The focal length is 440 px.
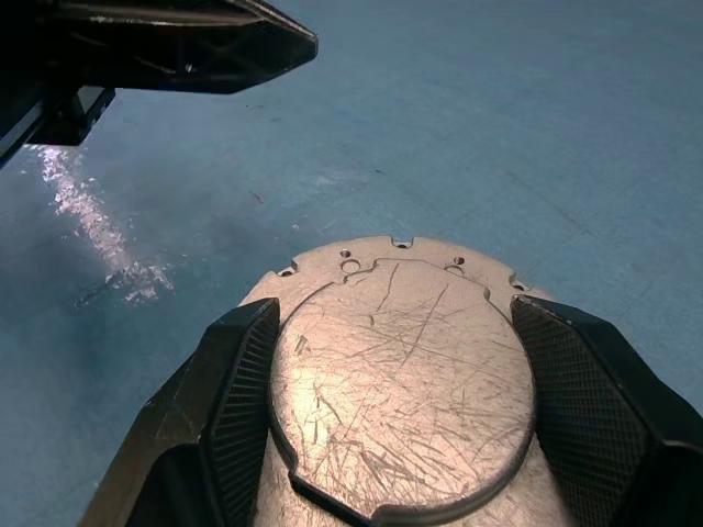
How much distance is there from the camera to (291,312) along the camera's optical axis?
106 millimetres

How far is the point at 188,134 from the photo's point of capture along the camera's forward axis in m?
0.24

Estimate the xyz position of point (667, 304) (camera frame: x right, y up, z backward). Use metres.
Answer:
(0.113, -0.014, -0.152)

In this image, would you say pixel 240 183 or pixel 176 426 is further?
pixel 240 183

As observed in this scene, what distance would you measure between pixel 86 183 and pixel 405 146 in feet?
0.53

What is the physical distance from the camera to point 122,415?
131mm

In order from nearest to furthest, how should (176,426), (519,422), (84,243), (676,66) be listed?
(176,426) → (519,422) → (84,243) → (676,66)

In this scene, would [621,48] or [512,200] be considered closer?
[512,200]

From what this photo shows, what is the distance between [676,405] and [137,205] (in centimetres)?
20.6

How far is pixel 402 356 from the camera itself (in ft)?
0.30

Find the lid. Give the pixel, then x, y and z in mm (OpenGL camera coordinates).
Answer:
(401, 379), at (11, -23, -88)

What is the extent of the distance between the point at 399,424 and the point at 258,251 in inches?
4.35

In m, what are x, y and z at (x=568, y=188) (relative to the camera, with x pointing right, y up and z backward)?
(0.100, 0.034, -0.195)

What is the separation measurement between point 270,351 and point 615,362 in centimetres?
6.4

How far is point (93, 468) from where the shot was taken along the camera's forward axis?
4.76 inches

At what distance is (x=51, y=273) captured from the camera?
0.17 meters

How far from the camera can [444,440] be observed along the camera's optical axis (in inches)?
3.08

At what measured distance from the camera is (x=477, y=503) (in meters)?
0.07
